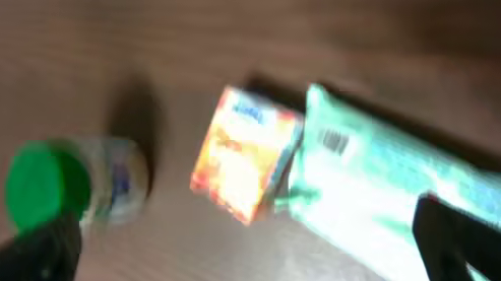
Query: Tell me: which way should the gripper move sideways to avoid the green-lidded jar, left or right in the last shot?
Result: right
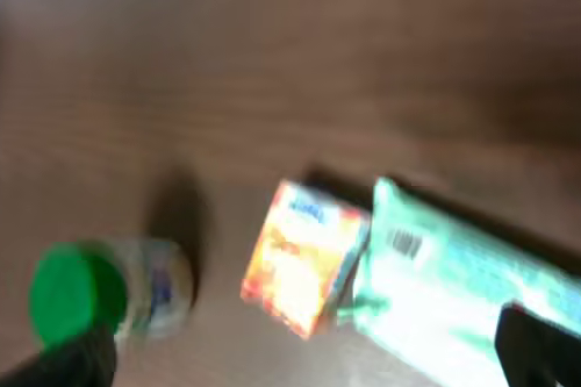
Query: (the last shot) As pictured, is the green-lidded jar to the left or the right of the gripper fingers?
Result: left
